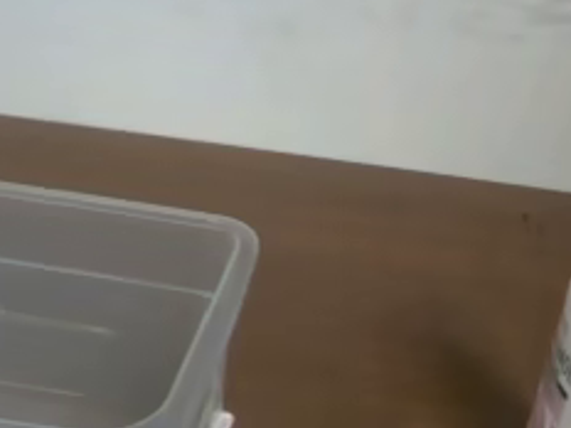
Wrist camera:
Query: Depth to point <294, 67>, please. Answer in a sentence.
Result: Relative to the camera, point <294, 67> sits at a depth of 61 cm.
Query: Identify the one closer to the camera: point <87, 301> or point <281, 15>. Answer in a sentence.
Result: Of point <87, 301> and point <281, 15>, the camera is closer to point <87, 301>.
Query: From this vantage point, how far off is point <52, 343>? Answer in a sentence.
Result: Along the camera's viewing axis, point <52, 343> is 35 cm out.
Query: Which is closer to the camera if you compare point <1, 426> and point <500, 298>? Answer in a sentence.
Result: Out of point <1, 426> and point <500, 298>, closest to the camera is point <1, 426>.
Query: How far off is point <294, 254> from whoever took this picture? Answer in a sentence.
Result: Looking through the camera, point <294, 254> is about 50 cm away.
